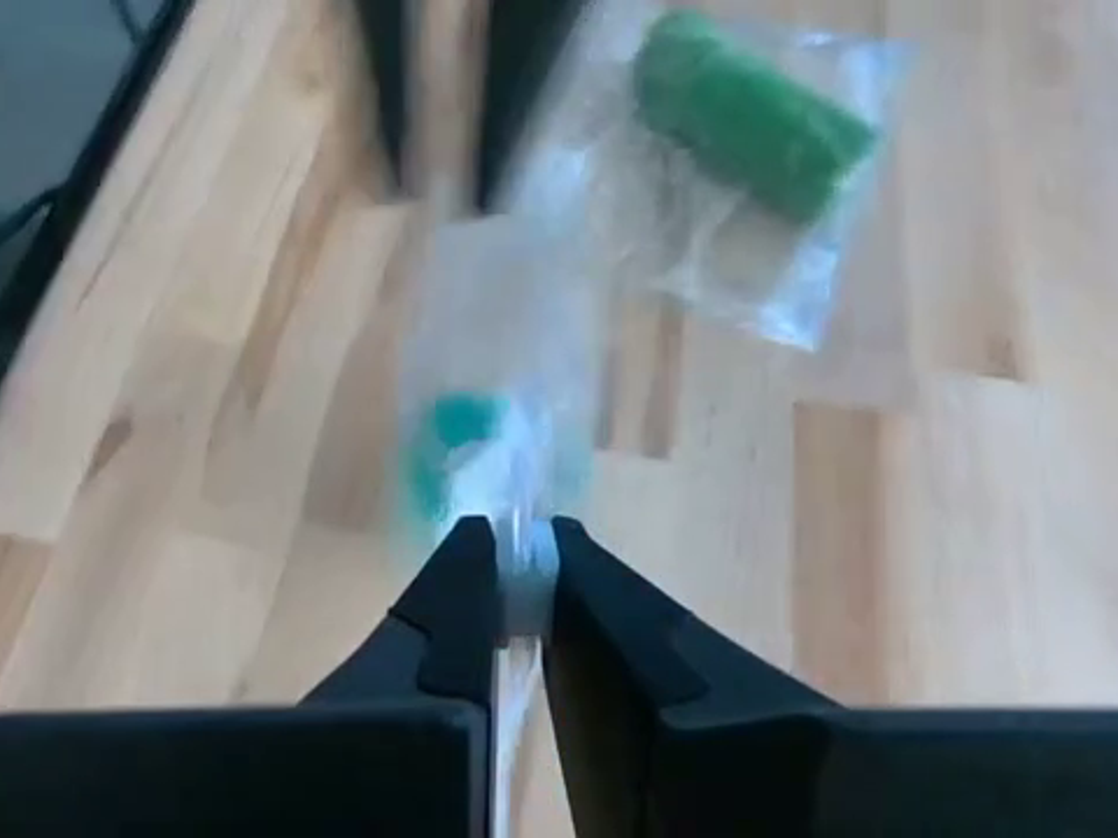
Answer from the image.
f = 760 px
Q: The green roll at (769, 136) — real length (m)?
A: Estimated 0.103 m.
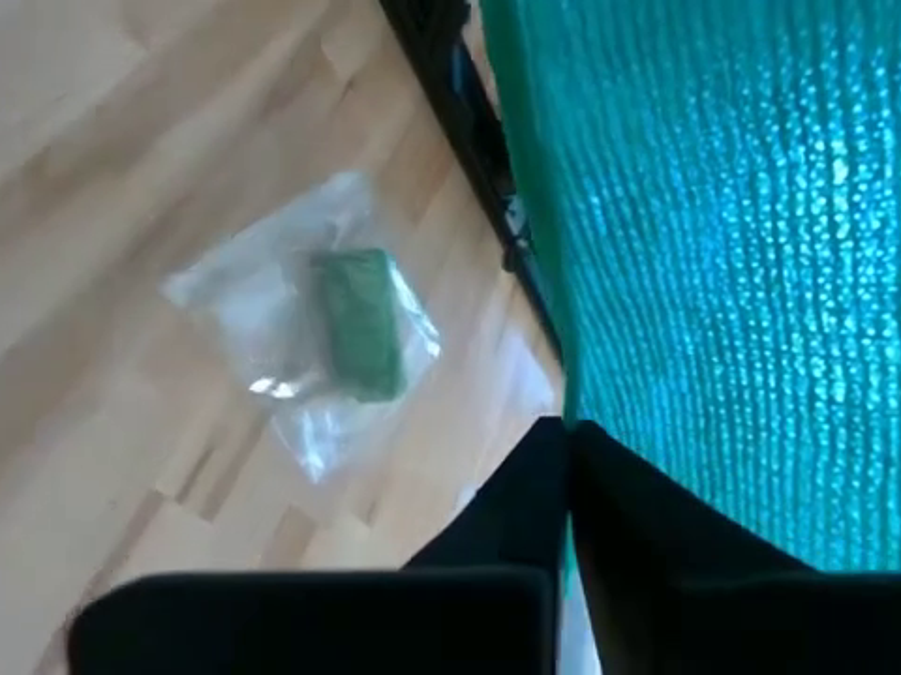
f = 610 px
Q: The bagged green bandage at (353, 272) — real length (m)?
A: Estimated 0.104 m.
